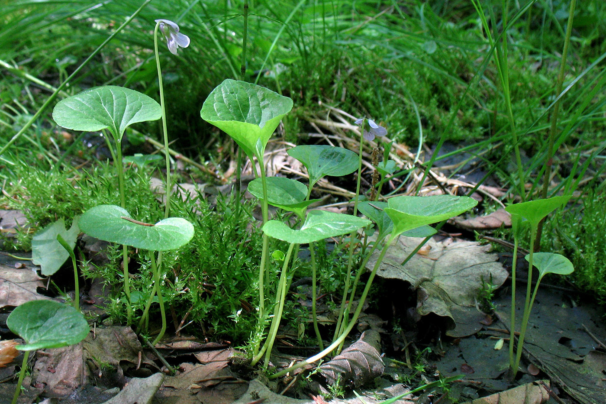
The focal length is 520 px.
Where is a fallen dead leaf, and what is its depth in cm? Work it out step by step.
Pixel: (445, 278)
Endpoints: (376, 252), (498, 286)
Span in the image = √((498 - 376)² + (286 - 252)²) = 127 px
Real span ≈ 6.1 cm
Distance from the camera = focal length · real span / span in the image = 520 · 6.1 / 127 = 25.0 cm
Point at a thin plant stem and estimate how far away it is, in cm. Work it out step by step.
Pixel: (351, 241)
Endpoints: (335, 340), (364, 117)
Span in the image = √((364 - 335)² + (340 - 117)²) = 225 px
Real span ≈ 8.9 cm
Distance from the camera = focal length · real span / span in the image = 520 · 8.9 / 225 = 20.6 cm
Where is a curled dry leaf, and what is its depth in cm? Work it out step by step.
Pixel: (354, 364)
Endpoints: (324, 377), (379, 354)
Span in the image = √((379 - 324)² + (377 - 354)²) = 60 px
Real span ≈ 2.2 cm
Distance from the camera = focal length · real span / span in the image = 520 · 2.2 / 60 = 19.1 cm
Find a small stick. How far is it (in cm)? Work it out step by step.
Pixel: (158, 355)
Endpoints: (142, 335), (173, 372)
Span in the image = √((173 - 142)² + (372 - 335)²) = 48 px
Real span ≈ 1.8 cm
Distance from the camera = focal length · real span / span in the image = 520 · 1.8 / 48 = 19.5 cm
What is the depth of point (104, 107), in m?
0.193
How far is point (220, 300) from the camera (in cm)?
21.2
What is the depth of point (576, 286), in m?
0.250
